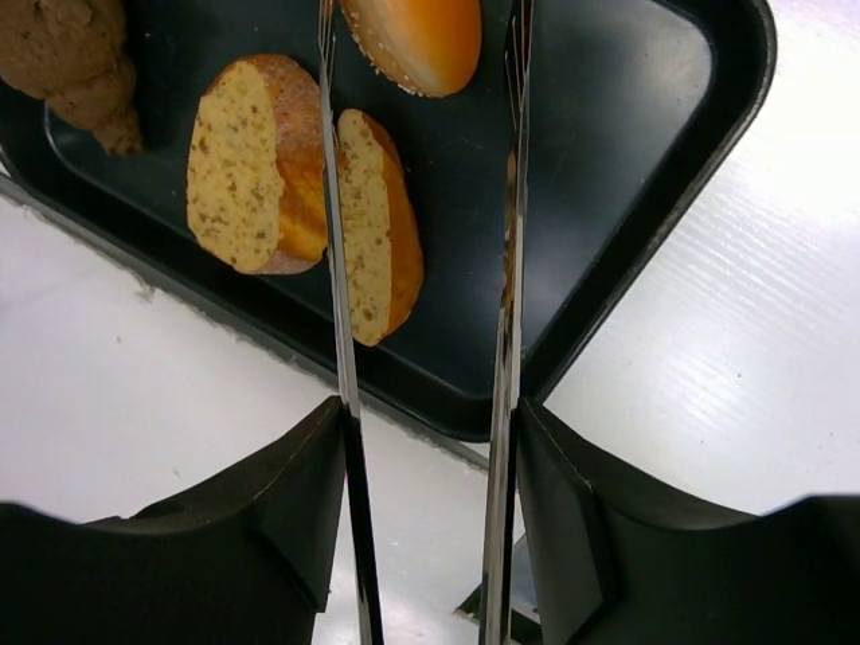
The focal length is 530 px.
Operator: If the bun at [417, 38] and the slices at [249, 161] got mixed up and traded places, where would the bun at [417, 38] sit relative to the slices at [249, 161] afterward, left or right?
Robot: left
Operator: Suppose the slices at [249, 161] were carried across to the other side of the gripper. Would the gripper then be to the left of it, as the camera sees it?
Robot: yes
